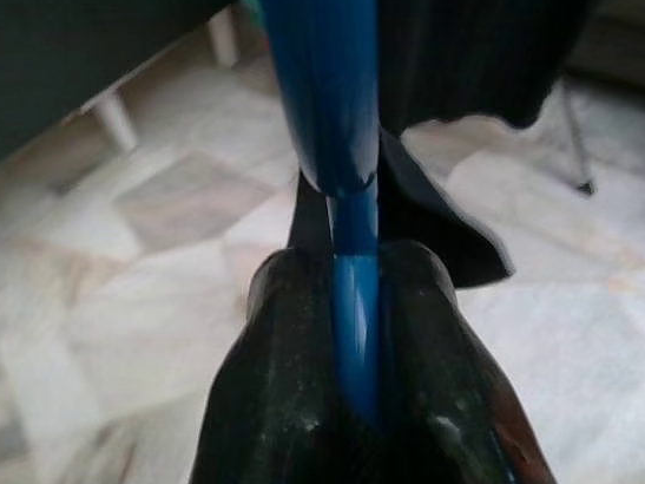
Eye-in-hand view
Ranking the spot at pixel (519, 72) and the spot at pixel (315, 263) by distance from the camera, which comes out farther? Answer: spot at pixel (519, 72)
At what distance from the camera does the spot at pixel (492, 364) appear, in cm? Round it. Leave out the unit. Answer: 6
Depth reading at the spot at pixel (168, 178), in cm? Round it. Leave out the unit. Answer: 103
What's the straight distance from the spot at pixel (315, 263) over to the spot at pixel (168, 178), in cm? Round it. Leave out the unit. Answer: 101
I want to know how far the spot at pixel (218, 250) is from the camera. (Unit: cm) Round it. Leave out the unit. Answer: 91
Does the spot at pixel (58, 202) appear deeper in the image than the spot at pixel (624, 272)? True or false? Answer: true
